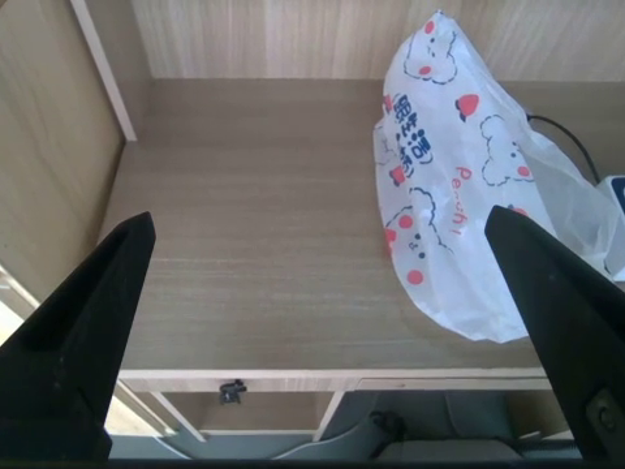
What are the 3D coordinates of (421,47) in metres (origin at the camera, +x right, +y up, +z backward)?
(0.125, 0.218, -0.514)

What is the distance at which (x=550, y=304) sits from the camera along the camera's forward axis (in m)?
0.103

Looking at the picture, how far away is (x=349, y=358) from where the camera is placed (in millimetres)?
442

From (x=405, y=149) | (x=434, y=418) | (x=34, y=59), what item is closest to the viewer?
(x=34, y=59)

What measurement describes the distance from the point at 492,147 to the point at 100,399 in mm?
418

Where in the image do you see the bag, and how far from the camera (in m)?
(449, 196), 0.448 m

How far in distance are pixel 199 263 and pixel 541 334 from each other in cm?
42.3

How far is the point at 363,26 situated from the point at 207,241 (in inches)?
14.98

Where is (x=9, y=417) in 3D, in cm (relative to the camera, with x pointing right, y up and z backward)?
(-4.9, -3.0, -6.4)

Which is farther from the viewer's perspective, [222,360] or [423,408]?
[423,408]

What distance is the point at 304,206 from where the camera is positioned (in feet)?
1.799

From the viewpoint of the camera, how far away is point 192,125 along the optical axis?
615 millimetres

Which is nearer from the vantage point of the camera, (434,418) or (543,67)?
(543,67)

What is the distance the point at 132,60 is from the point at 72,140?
17.0 centimetres

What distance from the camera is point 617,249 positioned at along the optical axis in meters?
0.504

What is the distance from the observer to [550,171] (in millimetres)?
518

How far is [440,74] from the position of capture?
488mm

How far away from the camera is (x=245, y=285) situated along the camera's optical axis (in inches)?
18.76
